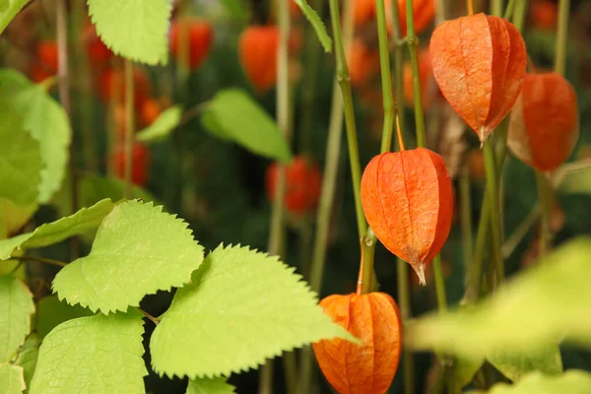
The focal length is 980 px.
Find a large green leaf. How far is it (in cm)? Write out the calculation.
Pixel: (236, 316)
Edge pixels: (150, 344), (315, 295)
Span in the image = √((315 - 150)² + (344 - 295)²) = 172 px
Actual span ≈ 6.4 cm
Distance = focal length · actual span / span in the image = 980 · 6.4 / 172 = 36.5 cm
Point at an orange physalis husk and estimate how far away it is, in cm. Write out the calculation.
Pixel: (409, 204)
Edge pixels: (398, 152), (425, 284)
Span in the image = √((425 - 398)² + (284 - 152)²) = 135 px
Actual span ≈ 5.2 cm
Distance = focal length · actual span / span in the image = 980 · 5.2 / 135 = 37.7 cm
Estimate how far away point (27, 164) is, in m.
0.47
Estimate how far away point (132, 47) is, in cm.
39.6
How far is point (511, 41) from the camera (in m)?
0.39
